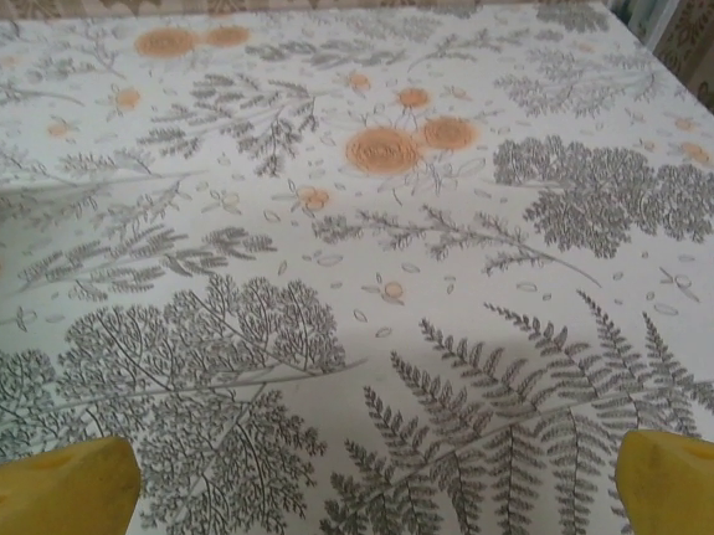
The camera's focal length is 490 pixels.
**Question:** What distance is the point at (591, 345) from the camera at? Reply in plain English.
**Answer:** In this image, the depth of the point at (591, 345) is roughly 19.3cm.

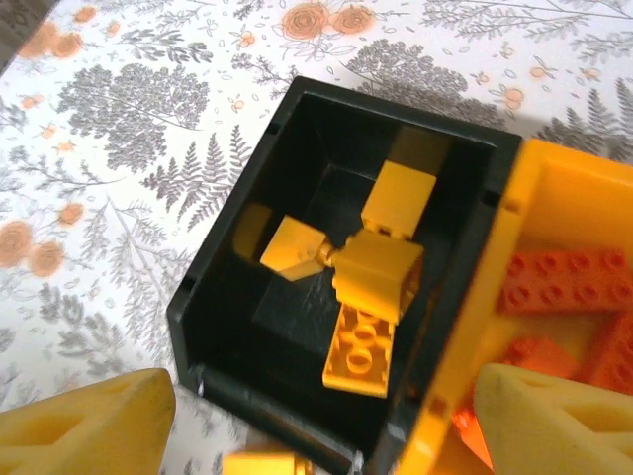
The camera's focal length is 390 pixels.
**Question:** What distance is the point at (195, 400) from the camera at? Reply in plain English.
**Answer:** In this image, the depth of the point at (195, 400) is roughly 24.4cm.

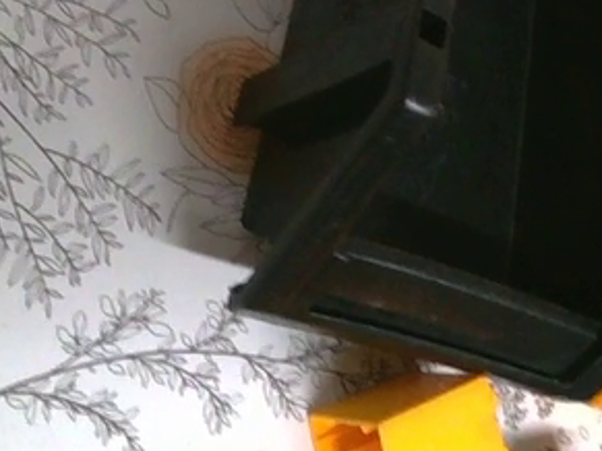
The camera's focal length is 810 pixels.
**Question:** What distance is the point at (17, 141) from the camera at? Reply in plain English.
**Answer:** In this image, the depth of the point at (17, 141) is roughly 18.9cm.

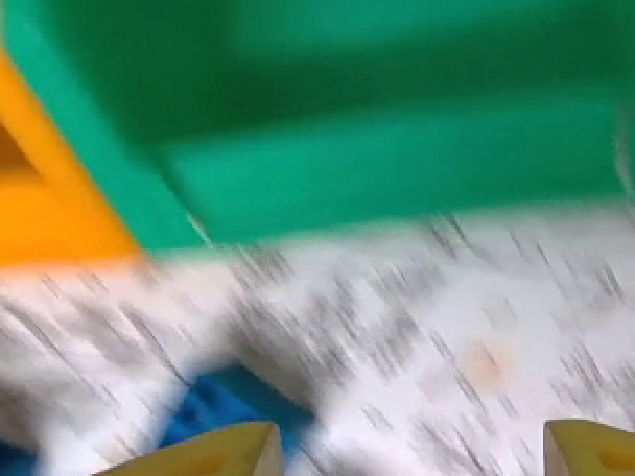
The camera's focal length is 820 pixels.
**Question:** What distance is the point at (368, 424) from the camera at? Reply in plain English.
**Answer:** In this image, the depth of the point at (368, 424) is roughly 20.5cm.

